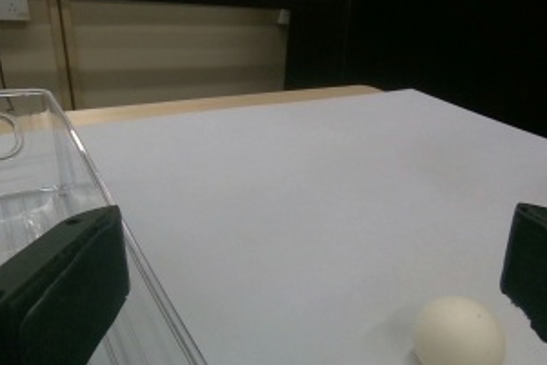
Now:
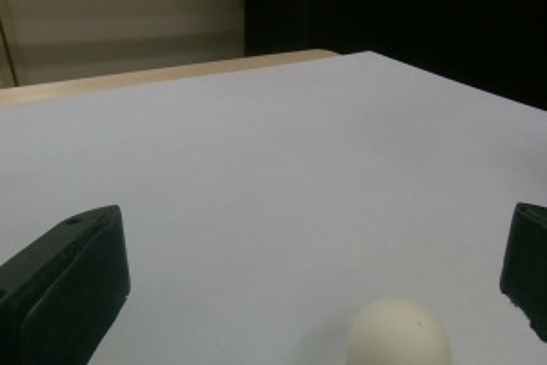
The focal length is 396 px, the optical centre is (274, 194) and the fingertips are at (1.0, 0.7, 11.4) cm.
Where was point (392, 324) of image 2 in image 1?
[455, 315]
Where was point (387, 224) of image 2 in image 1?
[437, 241]
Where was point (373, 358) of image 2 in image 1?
[439, 342]
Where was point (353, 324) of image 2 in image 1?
[417, 318]
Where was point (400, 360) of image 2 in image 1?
[464, 344]
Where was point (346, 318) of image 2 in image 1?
[408, 315]
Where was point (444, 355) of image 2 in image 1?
[500, 342]
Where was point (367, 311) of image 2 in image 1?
[431, 306]
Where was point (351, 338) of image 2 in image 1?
[417, 328]
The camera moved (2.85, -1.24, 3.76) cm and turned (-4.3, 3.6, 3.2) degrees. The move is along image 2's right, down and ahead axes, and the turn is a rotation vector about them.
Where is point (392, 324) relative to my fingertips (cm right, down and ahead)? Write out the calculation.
Match in image 1: (455, 315)
Lens distortion: small
With the camera's turn undone = (455, 315) rotated by (4.3, -3.6, -3.2) degrees = (428, 271)
Parallax in y = 271 − 324 = -53 px
Pixels from centre = 271 − 194 = 77 px
Depth = (focal length × move down − pixels from centre × move ahead) / parallax = (396 × (-1.24) − 77 × 3.76) / (-53) = (-491.04 − 289.52) / (-53) = -780.56 / (-53) = 14.7 cm
Right of the camera = (x − centre x) × depth / focal length = (392 − 274) × 14.7 / 396 = 4.4 cm
Down from the camera = (y − centre y) × depth / focal length = (324 − 194) × 14.7 / 396 = 4.8 cm
Offset = (right, down, depth) − fingertips = (4.4, 4.8, 14.7) − (1.0, 0.7, 11.4) = (3.4, 4.1, 3.3) cm
Between the fingers? no
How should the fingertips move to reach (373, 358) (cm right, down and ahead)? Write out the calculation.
Match in image 1: (439, 342)
Lens distortion: small
With the camera's turn undone = (439, 342) rotated by (4.3, -3.6, -3.2) degrees = (414, 298)
Parallax in y = 298 − 358 = -60 px
Pixels from centre = 298 − 194 = 104 px
Depth = (focal length × move down − pixels from centre × move ahead) / parallax = (396 × (-1.24) − 104 × 3.76) / (-60) = (-491.04 − 391.04) / (-60) = -882.08 / (-60) = 14.7 cm
Right of the camera = (x − centre x) × depth / focal length = (373 − 274) × 14.7 / 396 = 3.7 cm
Down from the camera = (y − centre y) × depth / focal length = (358 − 194) × 14.7 / 396 = 6.1 cm
Offset = (right, down, depth) − fingertips = (3.7, 6.1, 14.7) − (1.0, 0.7, 11.4) = (2.7, 5.4, 3.3) cm
Between the fingers? no
